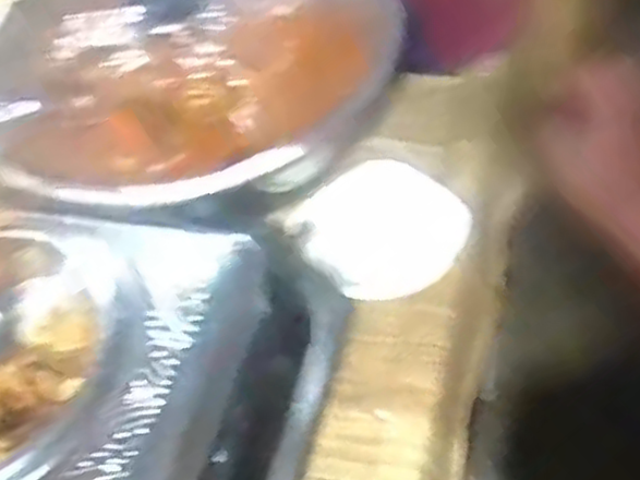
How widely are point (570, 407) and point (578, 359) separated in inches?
3.32

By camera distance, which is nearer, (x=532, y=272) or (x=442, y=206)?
(x=442, y=206)

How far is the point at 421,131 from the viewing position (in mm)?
677

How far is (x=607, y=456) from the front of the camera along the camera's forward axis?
1.262 metres

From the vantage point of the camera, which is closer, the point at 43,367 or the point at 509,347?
the point at 43,367

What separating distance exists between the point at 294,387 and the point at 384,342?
72 millimetres

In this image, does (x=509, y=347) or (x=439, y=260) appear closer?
(x=439, y=260)

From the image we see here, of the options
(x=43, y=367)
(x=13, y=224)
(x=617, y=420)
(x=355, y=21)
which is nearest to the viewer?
(x=43, y=367)

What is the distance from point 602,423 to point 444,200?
2.792 ft

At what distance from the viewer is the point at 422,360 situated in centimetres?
51.2

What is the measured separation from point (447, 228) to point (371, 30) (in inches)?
8.04

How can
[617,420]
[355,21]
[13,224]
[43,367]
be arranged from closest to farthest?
[43,367], [13,224], [355,21], [617,420]

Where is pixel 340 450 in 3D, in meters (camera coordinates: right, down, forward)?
(0.013, 0.128, 0.483)

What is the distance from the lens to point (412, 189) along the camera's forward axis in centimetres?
56.7

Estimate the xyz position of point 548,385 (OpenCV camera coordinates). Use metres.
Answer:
(0.382, 0.243, 1.287)

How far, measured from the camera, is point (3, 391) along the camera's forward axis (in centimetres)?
44.7

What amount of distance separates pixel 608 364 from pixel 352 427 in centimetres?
85.1

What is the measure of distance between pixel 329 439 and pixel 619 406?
0.891m

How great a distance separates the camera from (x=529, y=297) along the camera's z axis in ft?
4.133

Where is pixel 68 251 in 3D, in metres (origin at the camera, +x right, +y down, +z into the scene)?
(-0.152, 0.007, 0.492)

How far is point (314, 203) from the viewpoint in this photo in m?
0.559

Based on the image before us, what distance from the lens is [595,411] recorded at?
1252 mm

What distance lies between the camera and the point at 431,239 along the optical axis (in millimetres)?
547
